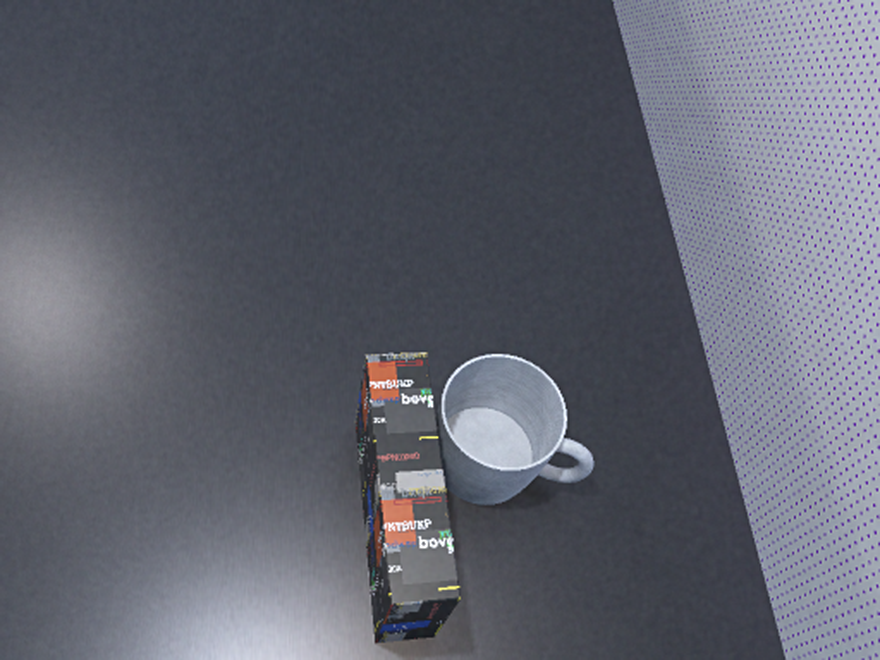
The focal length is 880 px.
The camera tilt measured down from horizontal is 58°.
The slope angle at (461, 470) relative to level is 88°.
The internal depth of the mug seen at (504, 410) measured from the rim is 0.071 m.
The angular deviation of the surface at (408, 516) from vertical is 90°.
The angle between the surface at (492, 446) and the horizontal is 0°.
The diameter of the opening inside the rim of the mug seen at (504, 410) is 0.079 m.
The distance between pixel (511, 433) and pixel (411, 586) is 0.186 m.
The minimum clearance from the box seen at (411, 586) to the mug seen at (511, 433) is 0.009 m.
